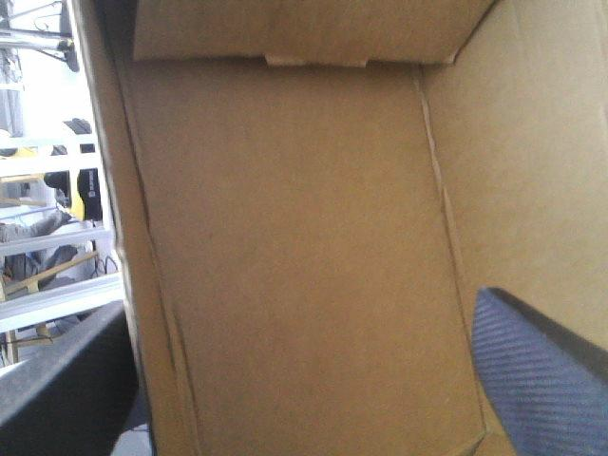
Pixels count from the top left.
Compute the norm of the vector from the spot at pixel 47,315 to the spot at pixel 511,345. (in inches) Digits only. 100
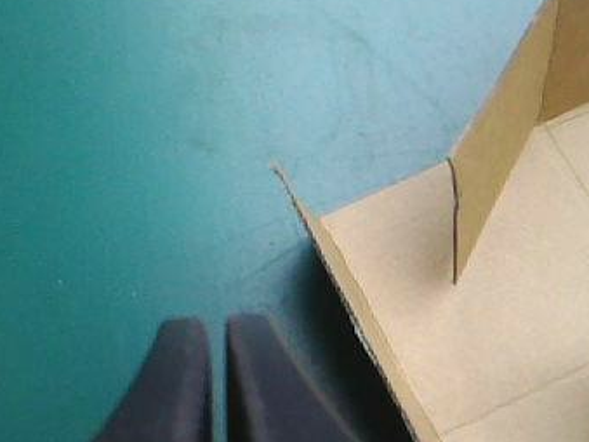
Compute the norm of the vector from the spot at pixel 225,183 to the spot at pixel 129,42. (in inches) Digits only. 3
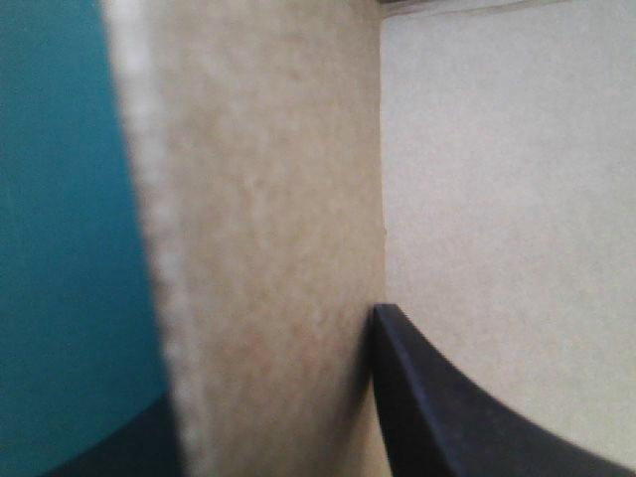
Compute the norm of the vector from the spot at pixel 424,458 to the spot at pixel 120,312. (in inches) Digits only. 7
